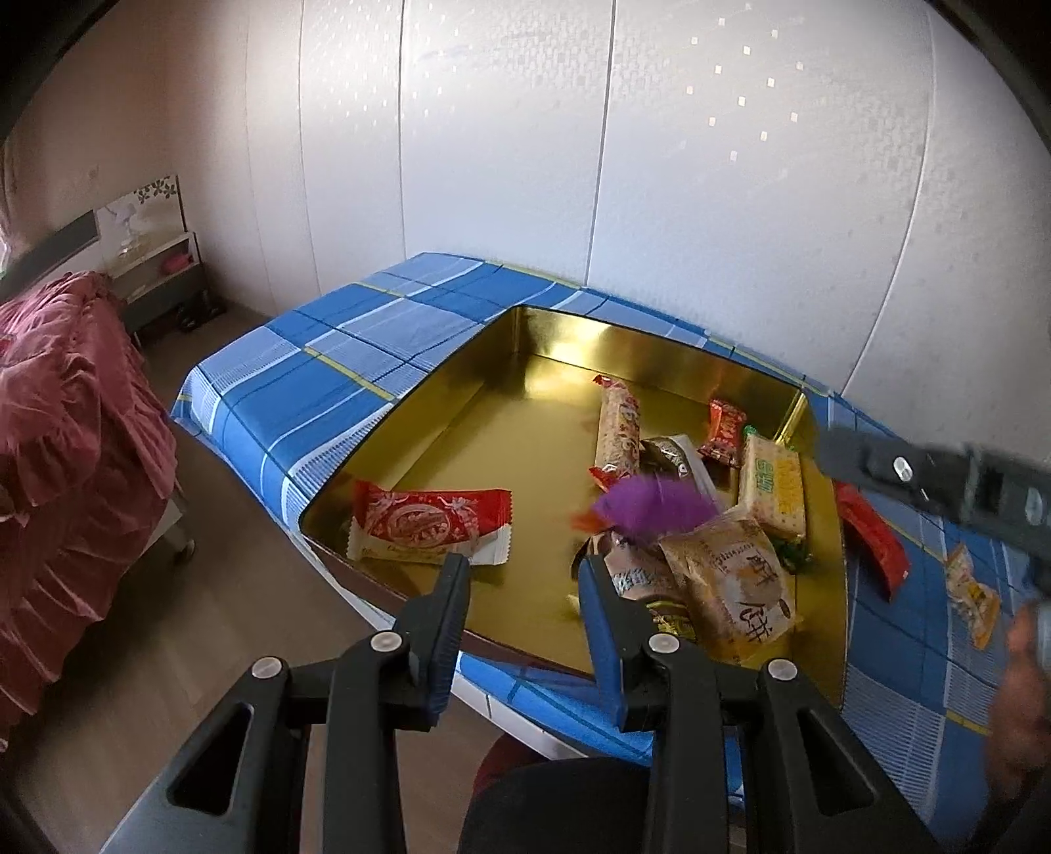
Operator: Asked which side of the red-and-white packet near (392, 526) the red packet near (855, 511) is on, which answer would be a lie, left or right?
Robot: left
Operator: If the red-and-white packet near (392, 526) should be pushed toward the red packet near (855, 511), do the fingers go on its right or left side in the camera image?
Robot: left
